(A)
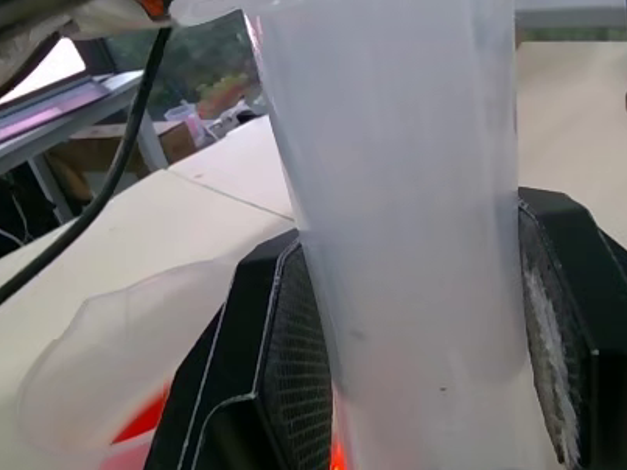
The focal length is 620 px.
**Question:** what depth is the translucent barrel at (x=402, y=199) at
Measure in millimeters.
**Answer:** That's 81 mm.

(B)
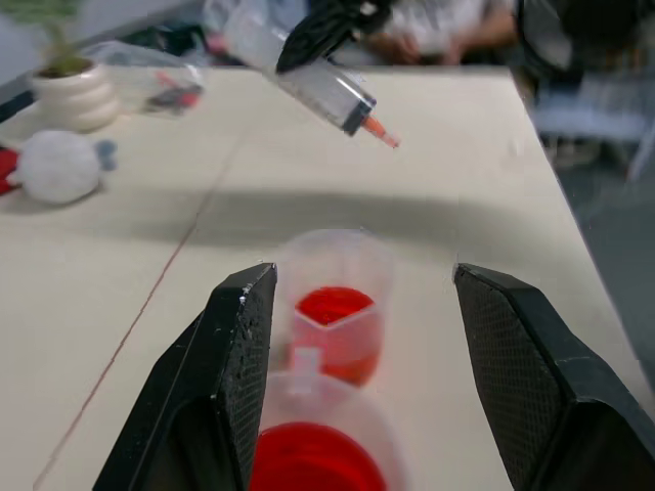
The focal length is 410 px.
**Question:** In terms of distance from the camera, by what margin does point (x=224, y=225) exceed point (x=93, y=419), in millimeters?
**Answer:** It's 145 mm deeper.

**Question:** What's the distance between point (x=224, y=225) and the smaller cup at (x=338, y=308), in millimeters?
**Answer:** Straight line: 189 mm.

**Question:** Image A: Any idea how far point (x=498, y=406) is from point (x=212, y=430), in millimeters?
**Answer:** Estimated: 44 mm.

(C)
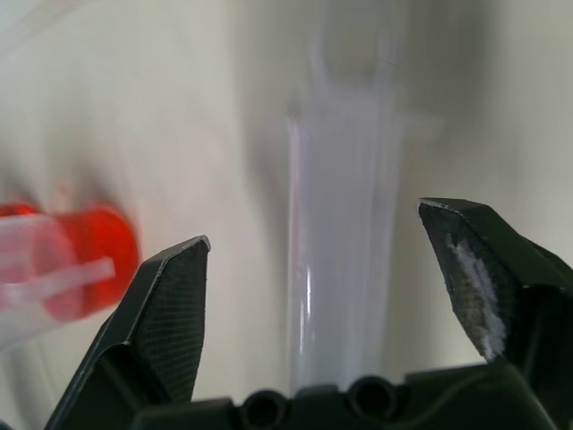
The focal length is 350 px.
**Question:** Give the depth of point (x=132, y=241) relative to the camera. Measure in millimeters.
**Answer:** I'd say 221 mm.

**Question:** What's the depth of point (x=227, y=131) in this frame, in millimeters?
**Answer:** I'd say 174 mm.

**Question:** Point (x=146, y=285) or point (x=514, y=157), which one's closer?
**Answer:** It looks like point (x=146, y=285) is nearer.

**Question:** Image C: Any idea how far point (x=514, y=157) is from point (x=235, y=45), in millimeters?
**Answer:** About 127 mm, straight-line.

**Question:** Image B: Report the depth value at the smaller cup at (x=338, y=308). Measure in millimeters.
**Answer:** Roughly 269 mm from the viewpoint.

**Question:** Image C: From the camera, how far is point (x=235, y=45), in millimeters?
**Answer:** I'd say 166 mm.

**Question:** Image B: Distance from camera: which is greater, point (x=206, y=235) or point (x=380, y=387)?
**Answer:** Point (x=206, y=235) is farther.

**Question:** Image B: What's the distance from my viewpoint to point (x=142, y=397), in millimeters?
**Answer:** Roughly 61 mm.

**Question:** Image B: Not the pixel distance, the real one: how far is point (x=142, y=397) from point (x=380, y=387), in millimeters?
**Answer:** I get 234 mm.

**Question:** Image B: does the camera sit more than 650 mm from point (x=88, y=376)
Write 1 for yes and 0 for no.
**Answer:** 0

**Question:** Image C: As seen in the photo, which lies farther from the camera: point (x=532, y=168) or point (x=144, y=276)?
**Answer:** That's point (x=532, y=168).

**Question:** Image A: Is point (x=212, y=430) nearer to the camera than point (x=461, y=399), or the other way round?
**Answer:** Pretty sure it's point (x=212, y=430).

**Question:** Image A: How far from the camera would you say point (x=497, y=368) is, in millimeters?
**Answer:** Approximately 87 mm.

